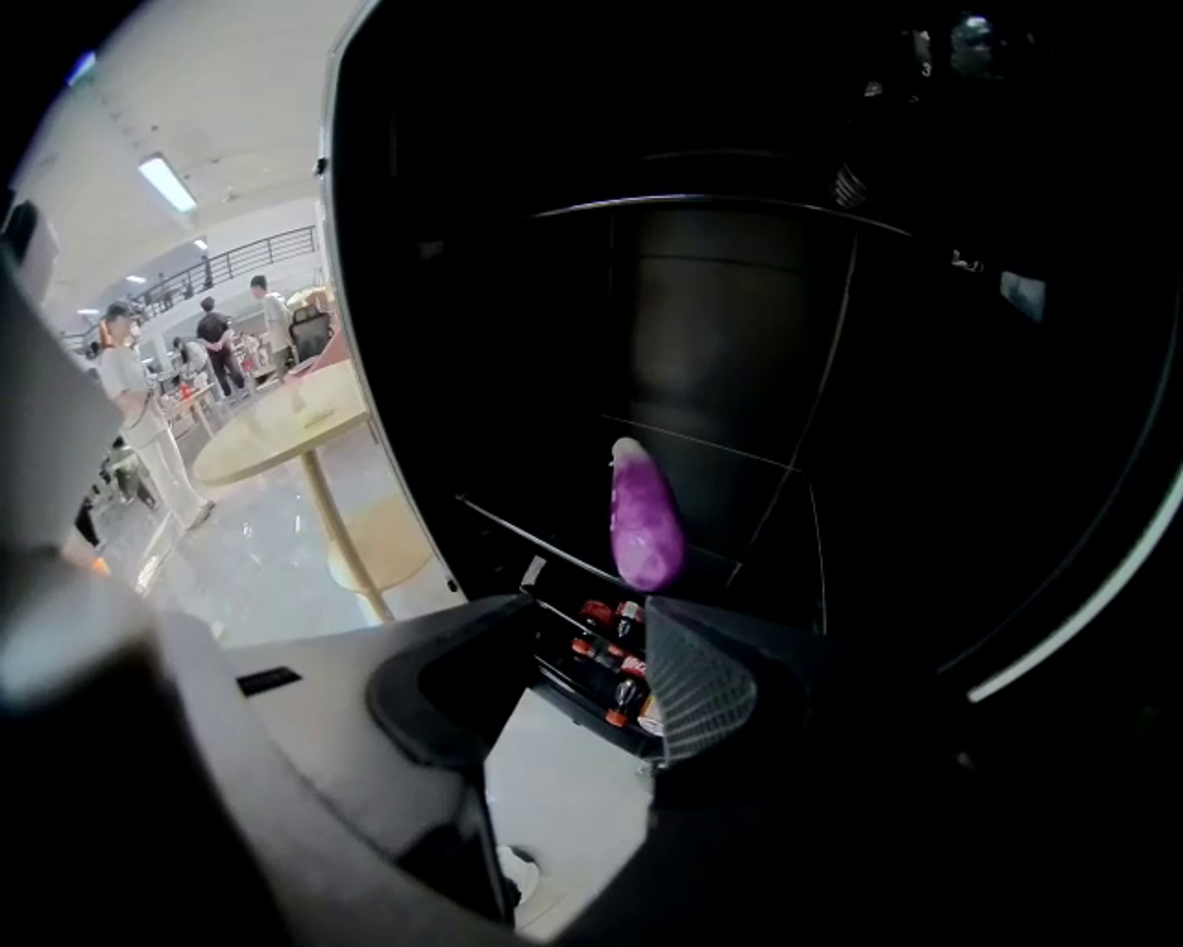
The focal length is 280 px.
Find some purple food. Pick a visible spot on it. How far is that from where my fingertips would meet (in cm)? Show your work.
Where the fingertips would meet: pixel (573, 595), depth ≈ 10.7 cm
Purple food: pixel (647, 524), depth ≈ 15.4 cm
Ahead = object depth − fingertip depth = 15.4 − 10.7 = 4.7 cm
Right of the fingertips ≈ 3.9 cm
Down from the fingertips ≈ -1.9 cm
Total distance = √(ahead² + right² + down²) = √(4.7² + 3.9² + (-1.9)²) = 6.4 cm
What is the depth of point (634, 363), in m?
0.383
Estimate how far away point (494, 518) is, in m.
0.215
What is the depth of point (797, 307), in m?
0.239
